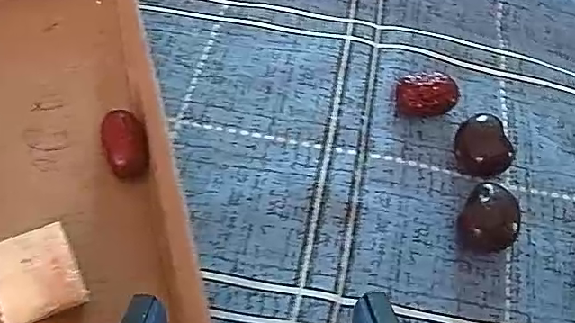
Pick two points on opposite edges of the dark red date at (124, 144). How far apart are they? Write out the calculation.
Real span ≈ 3.1 cm
Edge pixels: (122, 109), (127, 181)
Span in the image = √((127 − 122)² + (181 − 109)²) = 72 px
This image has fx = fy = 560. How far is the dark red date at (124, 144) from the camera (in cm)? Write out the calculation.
Depth = focal length × real span ÷ span in the image = 560 × 3.1 ÷ 72 = 24.1 cm
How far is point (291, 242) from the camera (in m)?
0.223
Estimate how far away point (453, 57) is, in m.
0.281
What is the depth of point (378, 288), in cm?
21.3
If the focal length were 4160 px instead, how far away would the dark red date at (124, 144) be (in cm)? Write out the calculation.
Depth = focal length × real span ÷ span in the image = 4160 × 3.1 ÷ 72 = 179.1 cm
